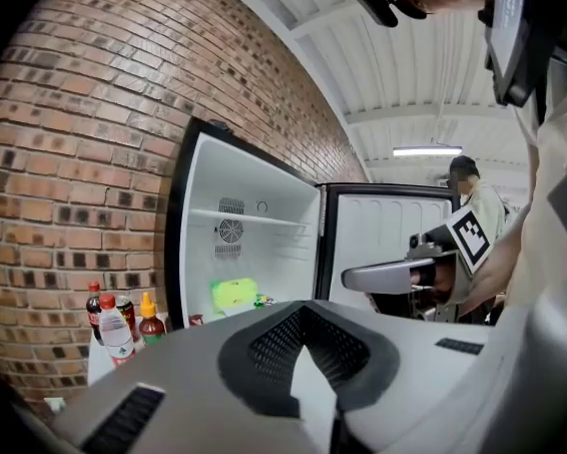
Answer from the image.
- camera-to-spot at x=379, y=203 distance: 37.5 centimetres
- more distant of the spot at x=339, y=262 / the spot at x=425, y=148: The spot at x=425, y=148
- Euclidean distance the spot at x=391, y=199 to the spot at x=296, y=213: 30.7 centimetres
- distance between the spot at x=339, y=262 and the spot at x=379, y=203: 20.6 centimetres
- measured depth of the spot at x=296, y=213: 52.6 centimetres
